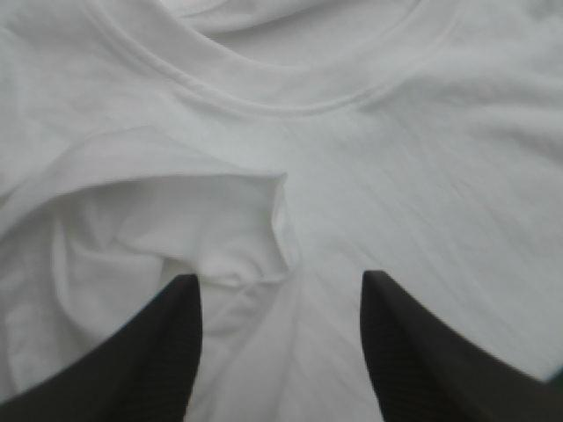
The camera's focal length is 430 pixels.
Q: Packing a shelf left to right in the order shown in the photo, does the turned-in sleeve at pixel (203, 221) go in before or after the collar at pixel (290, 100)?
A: before
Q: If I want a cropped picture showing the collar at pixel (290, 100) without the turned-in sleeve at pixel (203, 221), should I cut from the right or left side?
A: left
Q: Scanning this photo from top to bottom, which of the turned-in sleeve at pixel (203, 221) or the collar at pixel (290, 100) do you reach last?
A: the turned-in sleeve
